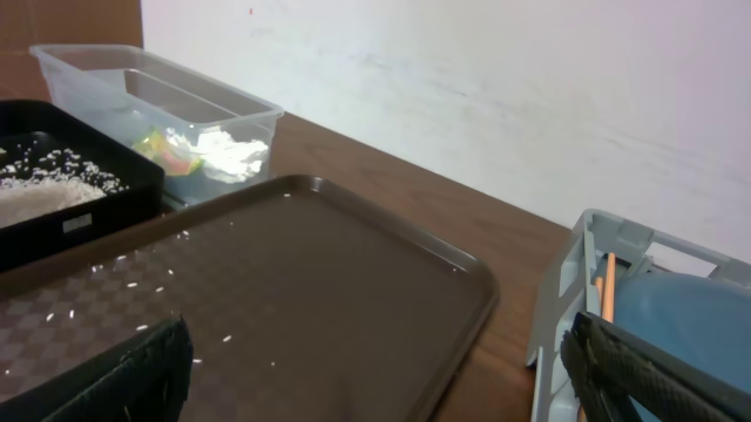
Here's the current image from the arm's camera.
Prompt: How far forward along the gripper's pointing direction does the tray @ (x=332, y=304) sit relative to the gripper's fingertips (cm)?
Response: Approx. 20.0 centimetres

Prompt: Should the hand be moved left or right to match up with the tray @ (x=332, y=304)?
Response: Left

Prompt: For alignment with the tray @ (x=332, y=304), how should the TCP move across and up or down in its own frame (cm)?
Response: Left 3.6 centimetres, down 14.6 centimetres

